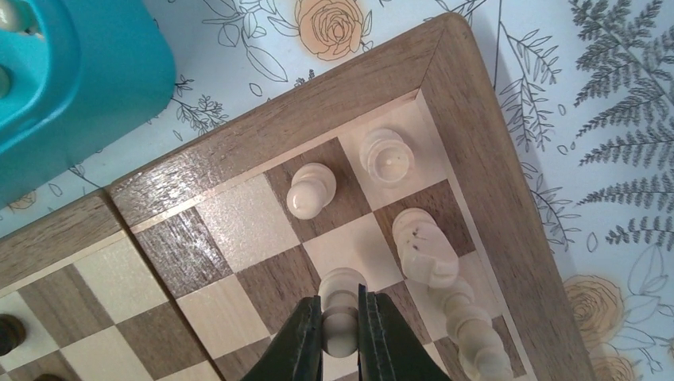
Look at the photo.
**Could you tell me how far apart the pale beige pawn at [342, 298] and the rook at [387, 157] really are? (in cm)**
Straight line: 4.0 cm.

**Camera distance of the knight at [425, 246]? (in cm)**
Approximately 9.7 cm.

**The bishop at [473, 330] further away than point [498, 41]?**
no

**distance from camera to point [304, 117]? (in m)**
Estimated at 0.120 m.

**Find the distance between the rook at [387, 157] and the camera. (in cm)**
Estimated at 9.3 cm.

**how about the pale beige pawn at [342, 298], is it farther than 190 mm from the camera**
no

